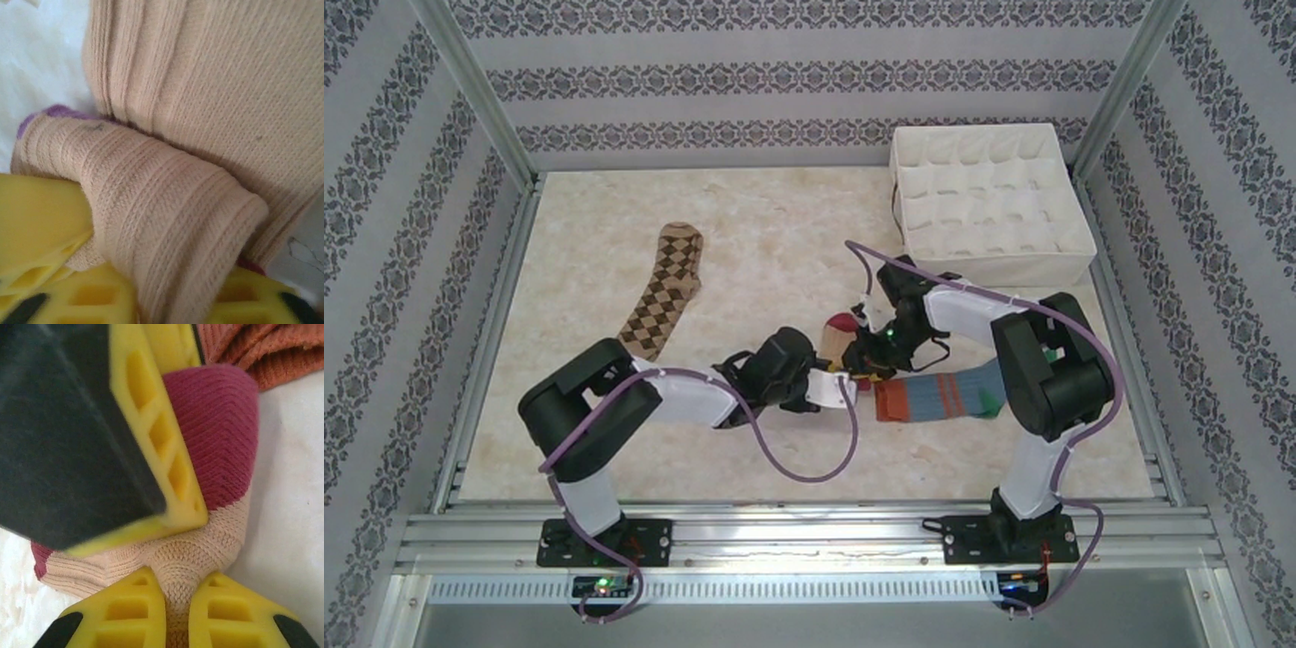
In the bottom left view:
> Sideways adjustment for the peach knit sock @ (x=197, y=546)?
Right by 0.6 centimetres.
> In the image seen by the wrist camera, must the arm shift upward or downward to aim at the peach knit sock @ (x=197, y=546)?
Up.
